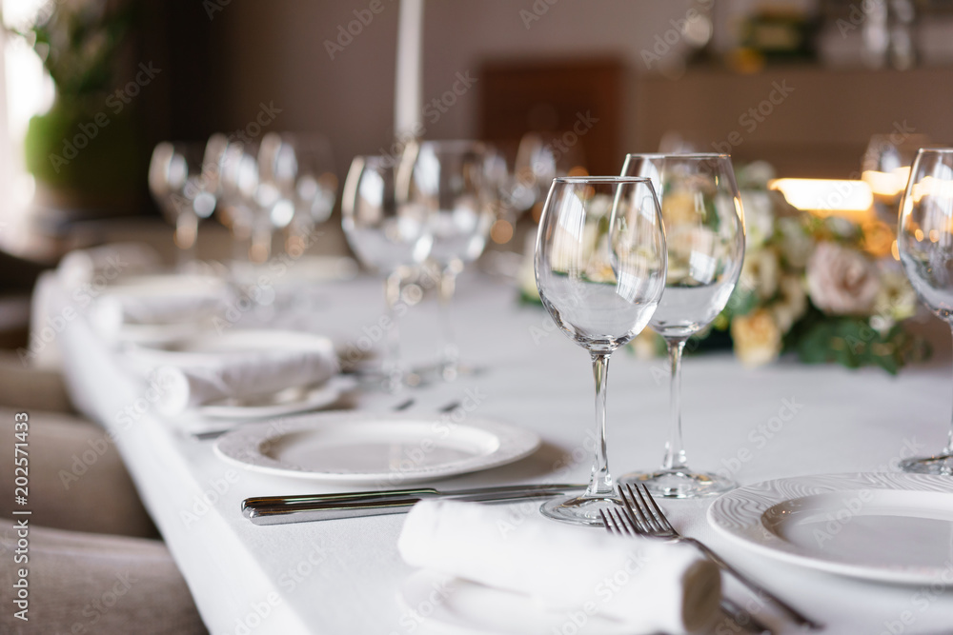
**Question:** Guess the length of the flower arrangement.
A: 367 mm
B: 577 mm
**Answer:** A

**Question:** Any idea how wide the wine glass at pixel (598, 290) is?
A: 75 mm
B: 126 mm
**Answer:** A

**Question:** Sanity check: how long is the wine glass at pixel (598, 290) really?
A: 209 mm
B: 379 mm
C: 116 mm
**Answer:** A

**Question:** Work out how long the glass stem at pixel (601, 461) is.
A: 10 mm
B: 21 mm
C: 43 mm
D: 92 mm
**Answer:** D

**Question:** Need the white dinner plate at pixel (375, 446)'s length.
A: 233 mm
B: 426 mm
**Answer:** A

